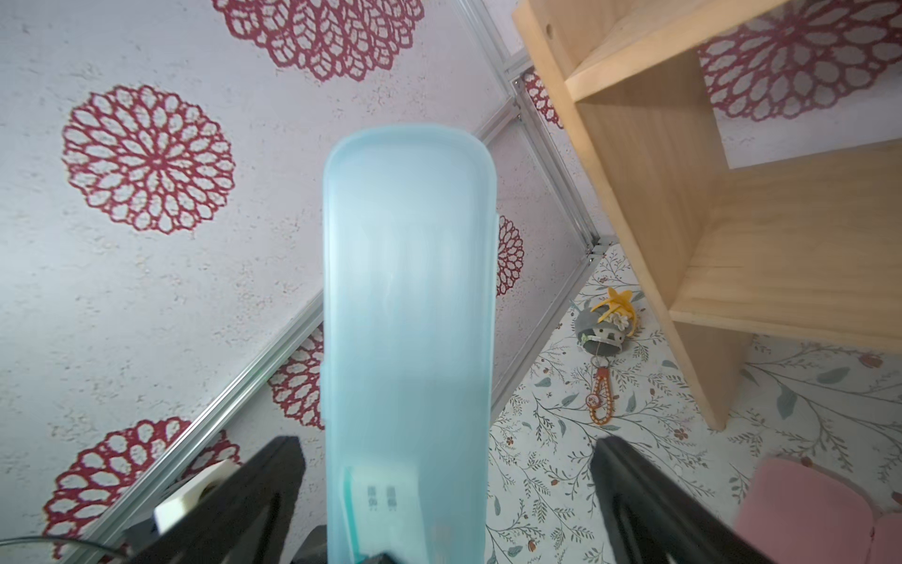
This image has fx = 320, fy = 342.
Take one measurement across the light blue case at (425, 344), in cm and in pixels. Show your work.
True span ≈ 7.1 cm
Edges: (325, 343), (493, 346)
Span in the image = √((493 − 325)² + (346 − 343)²) = 168 px
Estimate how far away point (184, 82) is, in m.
0.409
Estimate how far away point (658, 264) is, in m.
0.282
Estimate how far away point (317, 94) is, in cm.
48.9
